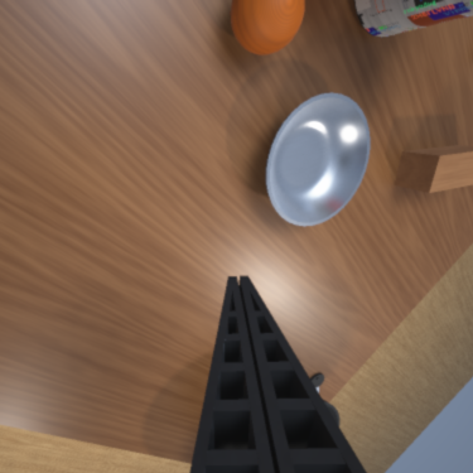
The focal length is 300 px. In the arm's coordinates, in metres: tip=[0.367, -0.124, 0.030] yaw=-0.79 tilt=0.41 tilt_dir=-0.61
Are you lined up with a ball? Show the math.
Ball: at (266, 23)
Where the gripper would land: (154, 203)
Offset right in the image ≈ 0.062 m
Offset up in the image ≈ 0.103 m
Image right, in the arm's axes = (cos(yaw), sin(yaw)) = (cos(-0.79), sin(-0.79)) = (0.704, -0.710)
Image up, in the arm's axes = (-sin(yaw), cos(yaw)) = (0.710, 0.704)
Move = offset right · image right + offset up · image up = 0.062 · (0.704, -0.710) + 0.103 · (0.710, 0.704) = (0.117, 0.028) m
New position = tip + move = (0.367, -0.124) + (0.117, 0.028) = (0.484, -0.096) m
Length of the move = √(0.117² + 0.028²) = 0.120 m
Lined up (within 0.02 m)? 0.120 ≥ 0.02, so no
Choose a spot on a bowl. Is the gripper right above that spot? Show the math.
Bowl: at (318, 159)
Where the gripper would land: (154, 203)
Offset right in the image ≈ 0.143 m
Offset up in the image ≈ 0.020 m
Image right, in the arm's axes = (cos(yaw), sin(yaw)) = (cos(-0.79), sin(-0.79)) = (0.704, -0.710)
Image up, in the arm's axes = (-sin(yaw), cos(yaw)) = (0.710, 0.704)
Move = offset right · image right + offset up · image up = 0.143 · (0.704, -0.710) + 0.020 · (0.710, 0.704) = (0.115, -0.087) m
New position = tip + move = (0.367, -0.124) + (0.115, -0.087) = (0.482, -0.211) m
Length of the move = √(0.115² + (-0.087)²) = 0.144 m
Lined up (within 0.02 m)? 0.144 ≥ 0.02, so no
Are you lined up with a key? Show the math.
Key: at (317, 380)
Where the gripper would land: (154, 203)
Offset right in the image ≈ 0.190 m
Offset up in the image ≈ -0.264 m
Image right, in the arm's axes = (cos(yaw), sin(yaw)) = (cos(-0.79), sin(-0.79)) = (0.704, -0.710)
Image up, in the arm's axes = (-sin(yaw), cos(yaw)) = (0.710, 0.704)
Move = offset right · image right + offset up · image up = 0.190 · (0.704, -0.710) + (-0.264) · (0.710, 0.704) = (-0.054, -0.321) m
New position = tip + move = (0.367, -0.124) + (-0.054, -0.321) = (0.313, -0.445) m
Length of the move = √((-0.054)² + (-0.321)²) = 0.326 m
Lined up (within 0.02 m)? 0.326 ≥ 0.02, so no
